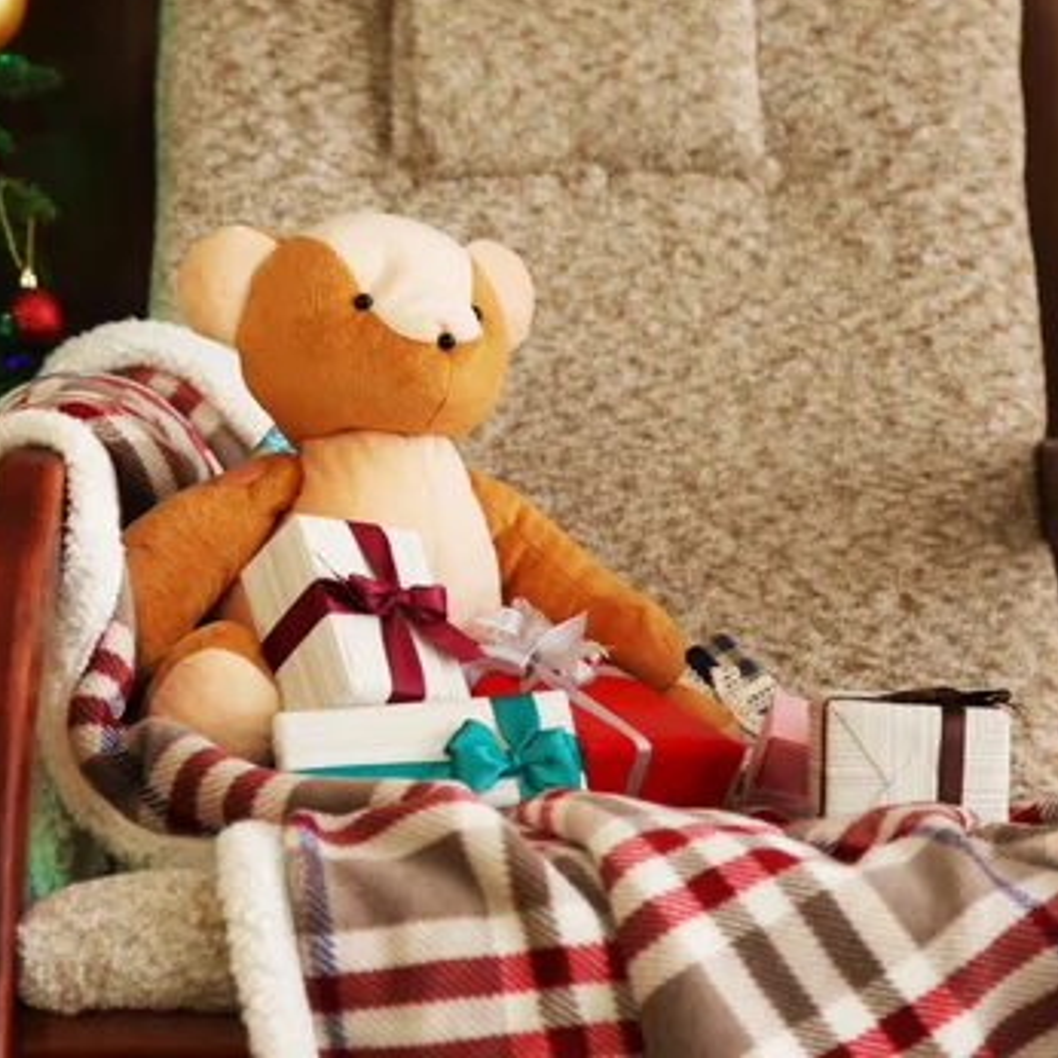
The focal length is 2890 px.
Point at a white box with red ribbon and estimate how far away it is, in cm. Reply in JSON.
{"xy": [353, 616], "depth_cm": 152.9}
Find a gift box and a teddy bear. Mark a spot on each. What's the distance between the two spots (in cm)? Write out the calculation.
Gift box: pixel (441, 744), depth ~ 146.7 cm
Teddy bear: pixel (365, 457), depth ~ 165.0 cm
Difference across the image ~ 14.8 cm
Depth difference = 165.0 - 146.7 = 18.3 cm
Distance = sqrt(difference across the image**2 + depth difference**2) = sqrt(14.8**2 + 18.3**2) = 23.5 cm
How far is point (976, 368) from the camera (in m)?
2.073
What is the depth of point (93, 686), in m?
1.479
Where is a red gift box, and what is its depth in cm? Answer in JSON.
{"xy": [665, 735], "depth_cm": 151.5}
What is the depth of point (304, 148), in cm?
216.9
